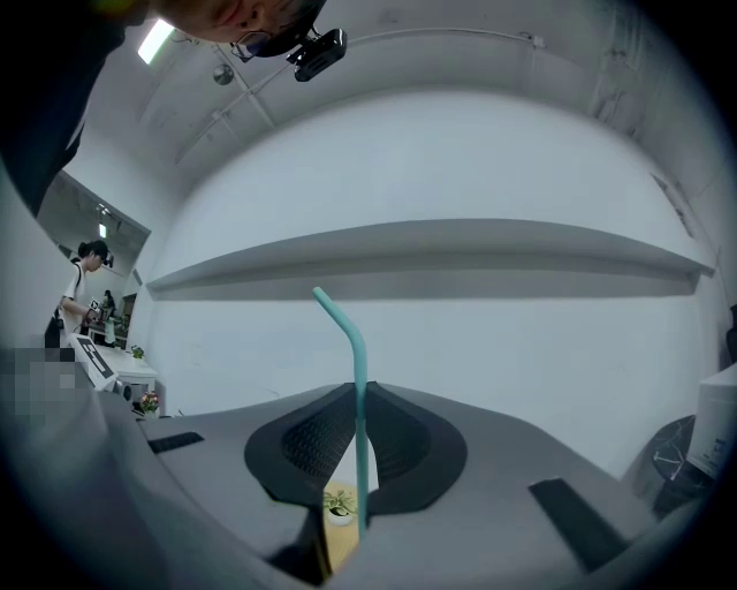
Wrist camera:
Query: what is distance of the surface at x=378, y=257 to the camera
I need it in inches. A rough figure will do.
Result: Approximately 23in.
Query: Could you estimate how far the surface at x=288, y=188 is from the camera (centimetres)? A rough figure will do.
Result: Approximately 57cm.
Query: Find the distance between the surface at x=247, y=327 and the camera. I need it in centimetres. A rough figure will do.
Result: Approximately 64cm.
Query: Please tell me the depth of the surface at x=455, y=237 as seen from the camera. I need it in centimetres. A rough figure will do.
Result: Approximately 45cm.
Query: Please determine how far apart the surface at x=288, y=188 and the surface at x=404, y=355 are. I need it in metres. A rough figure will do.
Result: Approximately 0.71m.
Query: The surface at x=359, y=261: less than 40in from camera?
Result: Yes.
